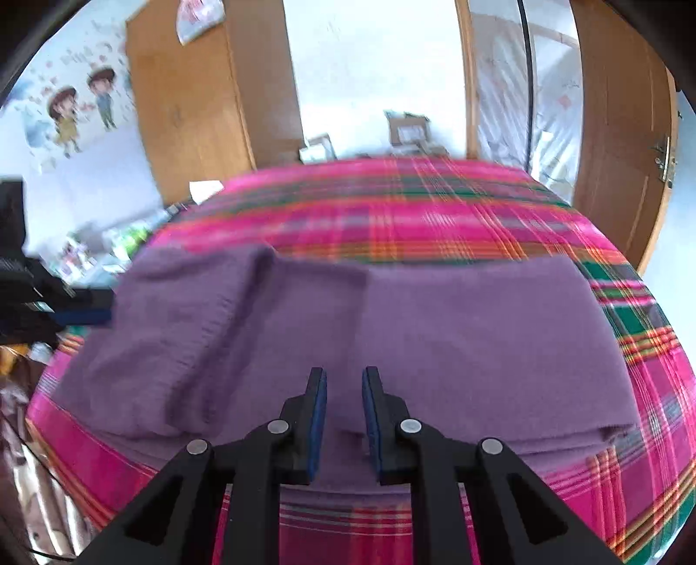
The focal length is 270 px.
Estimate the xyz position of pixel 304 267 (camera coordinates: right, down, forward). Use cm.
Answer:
(-3.2, -2.9, 20.6)

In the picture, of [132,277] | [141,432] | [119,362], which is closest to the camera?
[141,432]

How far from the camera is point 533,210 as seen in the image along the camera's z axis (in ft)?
1.01

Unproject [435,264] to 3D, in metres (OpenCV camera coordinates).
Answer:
(0.082, -0.036, 0.230)

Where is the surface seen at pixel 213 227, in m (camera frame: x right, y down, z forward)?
(-0.203, -0.119, 0.365)

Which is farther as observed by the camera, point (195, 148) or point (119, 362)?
point (195, 148)

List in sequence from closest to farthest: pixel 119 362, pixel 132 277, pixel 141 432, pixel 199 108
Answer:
1. pixel 141 432
2. pixel 119 362
3. pixel 132 277
4. pixel 199 108

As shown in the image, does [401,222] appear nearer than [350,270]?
No

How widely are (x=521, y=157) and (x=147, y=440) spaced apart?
2.00 meters

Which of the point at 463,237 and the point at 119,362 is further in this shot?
the point at 463,237

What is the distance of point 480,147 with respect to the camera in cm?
124.3

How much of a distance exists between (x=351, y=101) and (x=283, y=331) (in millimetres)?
1538

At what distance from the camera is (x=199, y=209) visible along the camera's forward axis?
45.5 cm

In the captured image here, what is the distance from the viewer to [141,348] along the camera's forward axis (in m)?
0.15

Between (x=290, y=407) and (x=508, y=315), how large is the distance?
138 millimetres

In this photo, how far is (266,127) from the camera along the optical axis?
106.4 centimetres

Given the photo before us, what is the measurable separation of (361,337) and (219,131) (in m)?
1.29

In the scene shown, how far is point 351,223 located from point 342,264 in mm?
124

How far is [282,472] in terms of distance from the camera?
2.45 inches

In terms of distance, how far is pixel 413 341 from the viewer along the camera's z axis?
0.476 ft

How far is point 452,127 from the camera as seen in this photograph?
43.99 inches

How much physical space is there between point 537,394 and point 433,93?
151.4 cm

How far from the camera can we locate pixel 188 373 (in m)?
0.13
